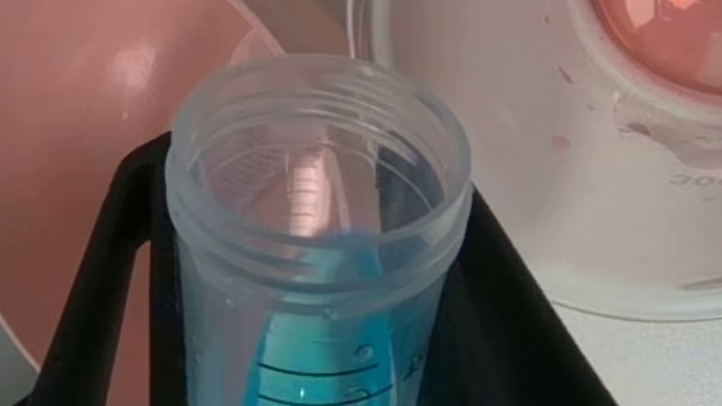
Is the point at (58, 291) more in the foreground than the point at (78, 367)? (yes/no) no
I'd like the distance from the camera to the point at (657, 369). 0.258 m
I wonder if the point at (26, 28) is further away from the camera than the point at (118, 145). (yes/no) no
